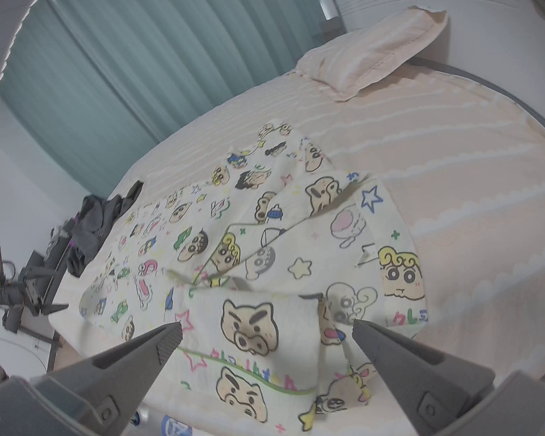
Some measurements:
Give me the direct distance from the spot at (245,331) to the spot at (283,279). Use cm.

roughly 6.3cm

20cm: is the spot at (326,135) farther than that from the camera? Write 1 for yes and 0 for no.

1

depth check: the spot at (182,303) vs the spot at (366,84), which is farther

the spot at (366,84)

Report the depth value at the spot at (178,188). Use cm.

roughly 41.9cm

The spot at (283,279) vs the spot at (245,331): is the first one nearer the camera? Write 1 for yes and 0 for no.

0

